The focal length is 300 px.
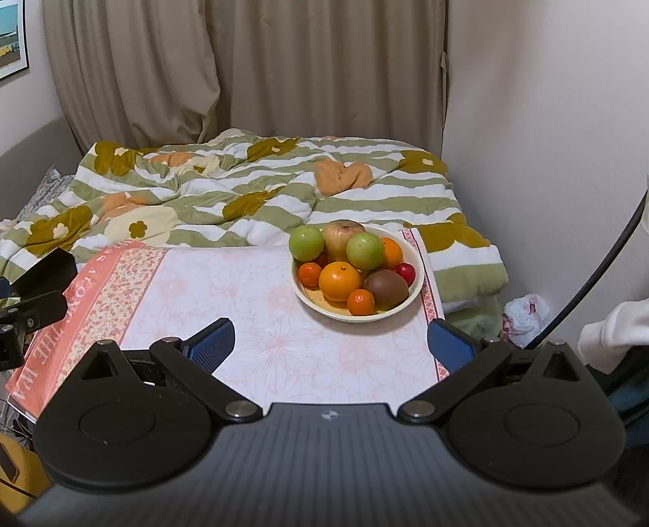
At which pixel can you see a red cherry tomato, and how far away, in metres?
(405,272), 0.435 metres

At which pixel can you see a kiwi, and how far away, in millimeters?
(386, 286), 404 millimeters

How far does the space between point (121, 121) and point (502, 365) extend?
186.8 centimetres

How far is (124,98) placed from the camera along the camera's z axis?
1.17 m

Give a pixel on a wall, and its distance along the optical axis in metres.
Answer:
[547,121], 0.606 metres

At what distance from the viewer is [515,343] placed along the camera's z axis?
2.279 feet

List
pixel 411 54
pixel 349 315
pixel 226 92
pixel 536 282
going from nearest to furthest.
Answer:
pixel 349 315 < pixel 536 282 < pixel 411 54 < pixel 226 92

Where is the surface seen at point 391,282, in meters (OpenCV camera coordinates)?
(0.086, 0.044, 0.407)

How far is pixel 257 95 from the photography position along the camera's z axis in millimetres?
1368

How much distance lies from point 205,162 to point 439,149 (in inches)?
44.19

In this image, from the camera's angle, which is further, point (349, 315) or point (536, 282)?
point (536, 282)

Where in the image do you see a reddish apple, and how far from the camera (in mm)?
[340,238], 451 mm

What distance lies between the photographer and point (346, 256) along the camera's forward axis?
0.43 metres

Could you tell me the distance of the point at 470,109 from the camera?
1037 mm

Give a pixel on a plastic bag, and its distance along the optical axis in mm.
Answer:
(525, 314), 699 mm

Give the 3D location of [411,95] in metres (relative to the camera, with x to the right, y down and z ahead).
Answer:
(0.426, -0.790, 1.362)

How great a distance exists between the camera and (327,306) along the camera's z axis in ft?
1.39

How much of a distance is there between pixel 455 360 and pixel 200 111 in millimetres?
1508

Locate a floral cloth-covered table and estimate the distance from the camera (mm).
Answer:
(252, 324), 407 mm

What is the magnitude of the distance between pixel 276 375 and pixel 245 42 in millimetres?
1428

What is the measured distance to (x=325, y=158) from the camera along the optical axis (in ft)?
3.72

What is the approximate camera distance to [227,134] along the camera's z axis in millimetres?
1378
